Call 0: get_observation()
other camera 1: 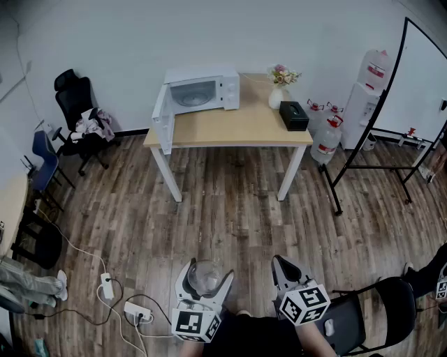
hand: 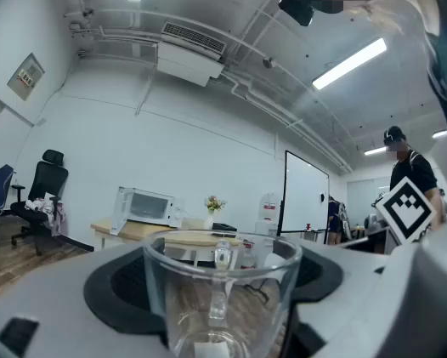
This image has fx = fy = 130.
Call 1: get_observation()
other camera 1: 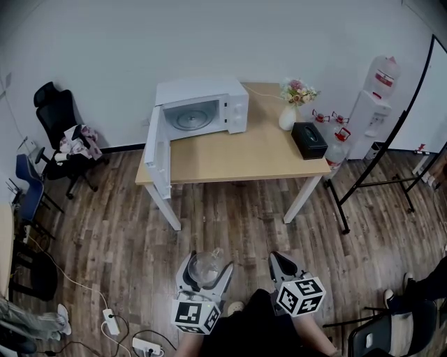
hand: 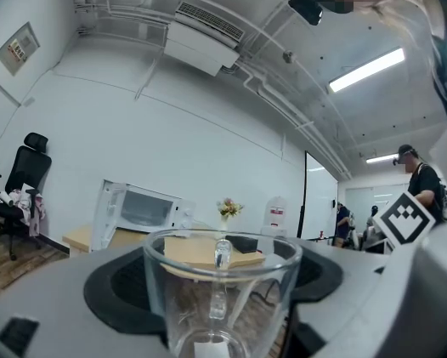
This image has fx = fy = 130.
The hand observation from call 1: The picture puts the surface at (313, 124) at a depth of 2.2 m.
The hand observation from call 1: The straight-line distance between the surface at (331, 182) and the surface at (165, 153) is 2.4 m.
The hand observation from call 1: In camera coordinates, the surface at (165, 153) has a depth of 1.5 m.
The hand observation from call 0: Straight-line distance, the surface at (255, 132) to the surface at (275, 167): 0.8 m.
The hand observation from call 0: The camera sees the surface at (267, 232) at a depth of 1.9 m.
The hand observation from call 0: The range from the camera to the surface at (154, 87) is 1.8 m.
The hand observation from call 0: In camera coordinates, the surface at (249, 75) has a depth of 1.8 m.
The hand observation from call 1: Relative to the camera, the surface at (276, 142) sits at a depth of 2.5 m.
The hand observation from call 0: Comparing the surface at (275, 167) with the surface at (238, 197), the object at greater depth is the surface at (275, 167).
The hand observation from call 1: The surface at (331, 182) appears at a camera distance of 1.6 m.
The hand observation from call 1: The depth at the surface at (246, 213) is 1.9 m.
